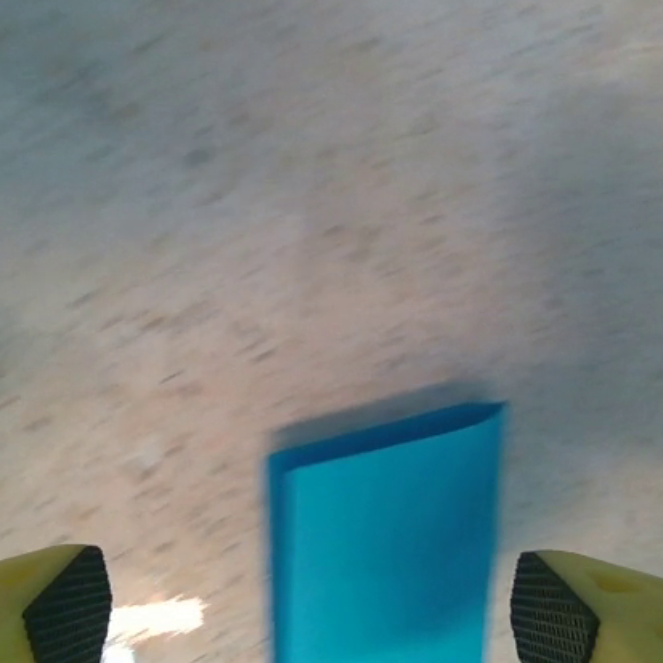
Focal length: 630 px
* **fingertips to the blue sheet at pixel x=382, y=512:** 0.096 m
